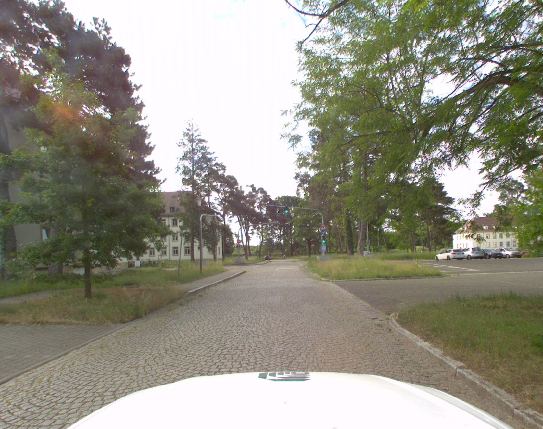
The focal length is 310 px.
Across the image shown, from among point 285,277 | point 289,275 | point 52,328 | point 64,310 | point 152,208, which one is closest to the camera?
point 52,328

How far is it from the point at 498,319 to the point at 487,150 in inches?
124

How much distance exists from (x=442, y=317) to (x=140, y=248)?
9422 mm

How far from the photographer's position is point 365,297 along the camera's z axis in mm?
10166

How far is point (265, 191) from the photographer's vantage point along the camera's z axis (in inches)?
3194

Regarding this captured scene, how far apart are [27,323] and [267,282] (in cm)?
1047

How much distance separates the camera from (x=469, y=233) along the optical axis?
7.82m

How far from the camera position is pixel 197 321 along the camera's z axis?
24.3 feet

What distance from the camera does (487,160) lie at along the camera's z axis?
380 cm

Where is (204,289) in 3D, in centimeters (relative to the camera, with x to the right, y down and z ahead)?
(-319, 355, 1477)

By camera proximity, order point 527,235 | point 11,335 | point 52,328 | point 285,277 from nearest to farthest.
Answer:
1. point 527,235
2. point 11,335
3. point 52,328
4. point 285,277

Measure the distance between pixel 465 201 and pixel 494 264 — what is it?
20.4 m

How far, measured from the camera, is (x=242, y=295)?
37.7ft

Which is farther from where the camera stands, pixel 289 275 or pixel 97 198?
pixel 289 275

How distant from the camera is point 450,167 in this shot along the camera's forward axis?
723cm

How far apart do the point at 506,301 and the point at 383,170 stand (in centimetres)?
406

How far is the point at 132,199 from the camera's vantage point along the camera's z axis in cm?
1112

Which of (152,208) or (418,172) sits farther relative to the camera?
(152,208)

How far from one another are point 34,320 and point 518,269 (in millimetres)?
24364

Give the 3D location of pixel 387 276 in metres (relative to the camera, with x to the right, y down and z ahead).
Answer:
(6.42, 3.38, 16.91)

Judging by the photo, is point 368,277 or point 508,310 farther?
point 368,277

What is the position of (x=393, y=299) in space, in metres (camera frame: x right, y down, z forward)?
(3.77, 2.62, 9.38)

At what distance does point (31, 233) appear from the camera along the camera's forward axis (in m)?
23.9
